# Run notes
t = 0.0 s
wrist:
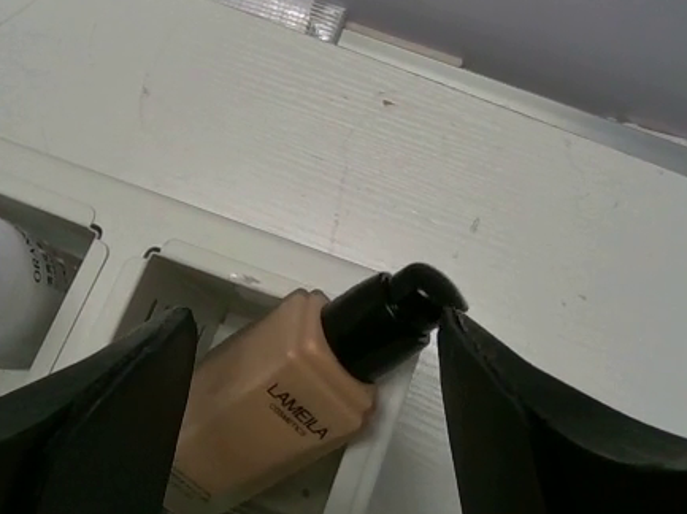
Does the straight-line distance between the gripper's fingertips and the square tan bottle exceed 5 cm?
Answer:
no
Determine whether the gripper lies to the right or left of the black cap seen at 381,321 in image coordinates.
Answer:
left
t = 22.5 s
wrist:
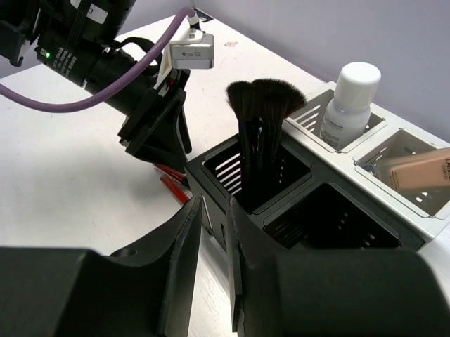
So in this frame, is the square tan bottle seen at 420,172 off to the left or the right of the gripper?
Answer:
right
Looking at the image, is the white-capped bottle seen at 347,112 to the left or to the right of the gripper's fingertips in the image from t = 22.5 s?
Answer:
right
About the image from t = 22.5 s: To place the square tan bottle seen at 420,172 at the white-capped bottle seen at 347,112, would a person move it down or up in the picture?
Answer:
up
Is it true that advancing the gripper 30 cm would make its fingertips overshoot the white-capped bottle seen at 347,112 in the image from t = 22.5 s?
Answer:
yes
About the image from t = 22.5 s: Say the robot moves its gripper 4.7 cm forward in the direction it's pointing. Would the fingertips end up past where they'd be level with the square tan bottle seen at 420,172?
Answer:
no
